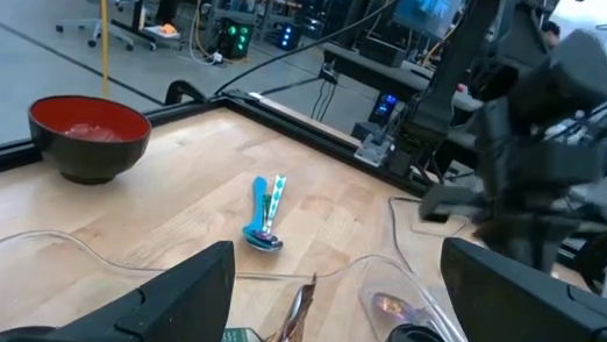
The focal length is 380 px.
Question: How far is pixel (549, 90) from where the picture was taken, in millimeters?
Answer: It's about 321 mm away.

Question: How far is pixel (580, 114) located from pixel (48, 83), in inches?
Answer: They're about 116.2 in apart.

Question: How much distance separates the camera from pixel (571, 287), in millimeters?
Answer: Looks like 71 mm.

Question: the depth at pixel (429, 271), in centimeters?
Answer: The depth is 48.1 cm.

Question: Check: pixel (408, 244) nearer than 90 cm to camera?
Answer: yes

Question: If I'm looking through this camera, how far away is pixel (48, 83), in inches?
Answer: Roughly 98.2 in.

